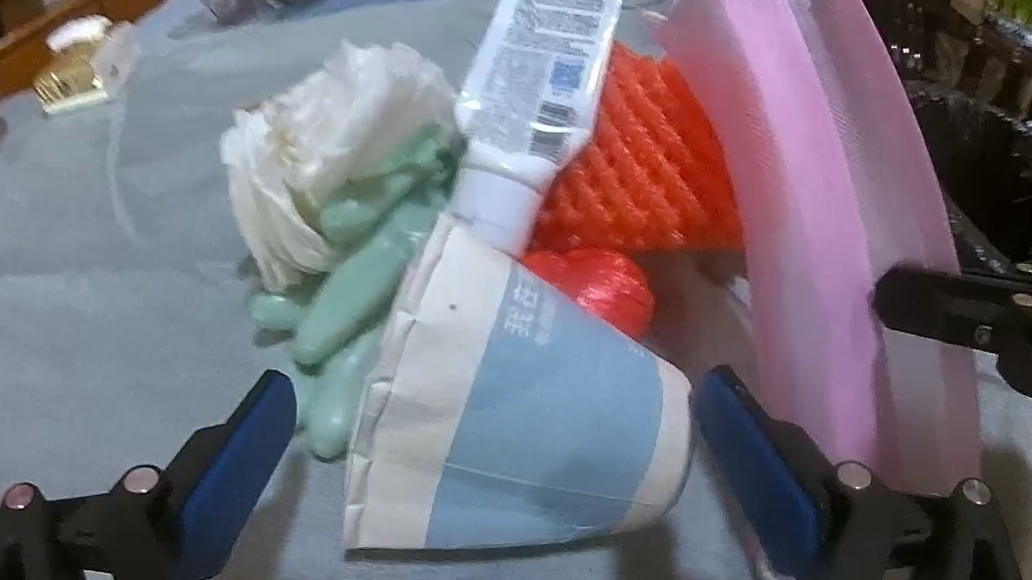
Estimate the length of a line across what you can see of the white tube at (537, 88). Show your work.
True size: about 4.6 cm
Edges: (473, 62), (596, 112)
Size in pixels = sqrt((596 - 473)^2 + (112 - 62)^2) = 133 px
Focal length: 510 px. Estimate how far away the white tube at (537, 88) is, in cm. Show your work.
Distance from the camera = focal length * true size / size in pixels = 510 * 4.6 / 133 = 17.6 cm
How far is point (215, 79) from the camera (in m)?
0.383
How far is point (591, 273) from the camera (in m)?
0.152
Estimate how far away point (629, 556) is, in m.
0.116
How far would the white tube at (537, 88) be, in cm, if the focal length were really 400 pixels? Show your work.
Distance from the camera = focal length * true size / size in pixels = 400 * 4.6 / 133 = 13.8 cm
